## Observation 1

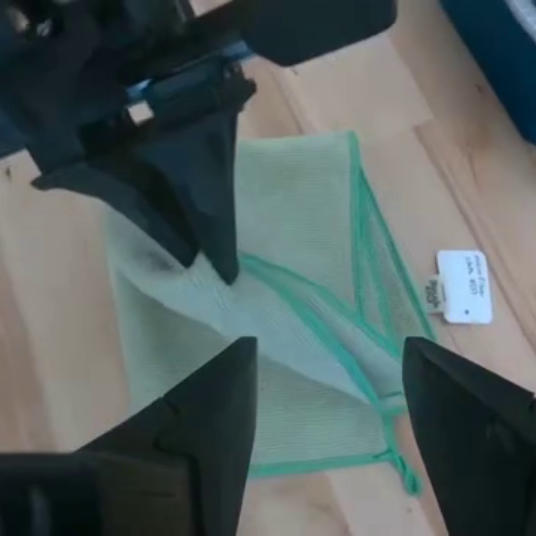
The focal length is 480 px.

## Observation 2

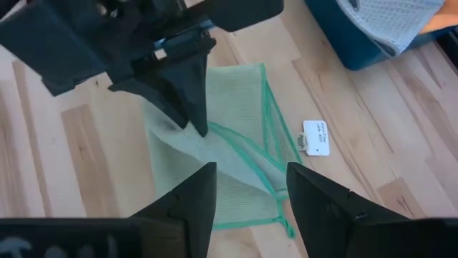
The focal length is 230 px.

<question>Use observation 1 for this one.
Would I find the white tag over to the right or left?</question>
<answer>Right.</answer>
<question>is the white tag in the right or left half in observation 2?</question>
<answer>Right.</answer>
